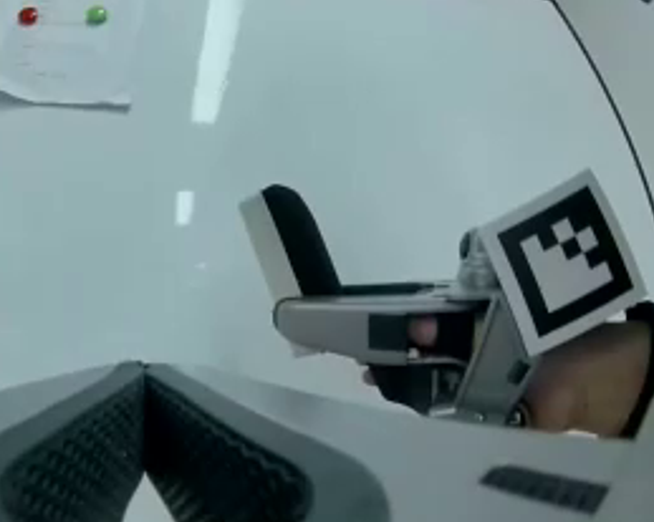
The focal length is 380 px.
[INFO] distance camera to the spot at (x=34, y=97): 0.321 meters
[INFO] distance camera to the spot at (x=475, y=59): 0.628 meters
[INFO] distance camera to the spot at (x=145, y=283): 0.346 meters
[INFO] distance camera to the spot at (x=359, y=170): 0.475 meters
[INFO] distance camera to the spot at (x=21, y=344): 0.283 meters
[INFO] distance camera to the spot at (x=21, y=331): 0.285 meters
